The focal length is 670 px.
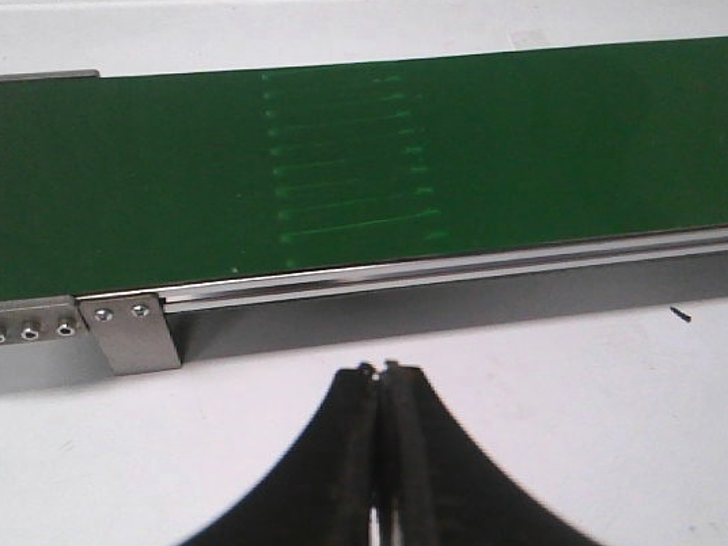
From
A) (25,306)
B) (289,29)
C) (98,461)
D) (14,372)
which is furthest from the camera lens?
(289,29)

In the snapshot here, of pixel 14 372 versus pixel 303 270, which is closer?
pixel 303 270

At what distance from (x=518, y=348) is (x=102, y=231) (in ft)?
0.748

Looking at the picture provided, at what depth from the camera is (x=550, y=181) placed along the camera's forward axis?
13.92 inches

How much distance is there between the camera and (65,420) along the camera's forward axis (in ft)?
1.125

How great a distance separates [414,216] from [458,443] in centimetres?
25.6

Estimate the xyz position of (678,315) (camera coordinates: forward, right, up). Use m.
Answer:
(0.396, 0.186, -0.025)

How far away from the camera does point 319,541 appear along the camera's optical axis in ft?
0.206

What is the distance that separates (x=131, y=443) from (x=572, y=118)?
29.6 cm

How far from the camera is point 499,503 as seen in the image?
0.071m

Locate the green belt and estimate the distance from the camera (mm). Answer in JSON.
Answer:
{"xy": [351, 155], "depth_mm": 360}

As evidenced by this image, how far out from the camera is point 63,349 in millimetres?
366

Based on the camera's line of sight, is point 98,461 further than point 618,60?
No

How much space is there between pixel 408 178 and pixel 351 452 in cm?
27.9

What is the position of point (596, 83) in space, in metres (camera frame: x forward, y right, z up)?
(0.403, 0.141, 0.115)

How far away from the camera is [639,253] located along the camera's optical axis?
343 mm

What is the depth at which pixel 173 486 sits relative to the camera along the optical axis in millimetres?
327

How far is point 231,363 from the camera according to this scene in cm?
36.6
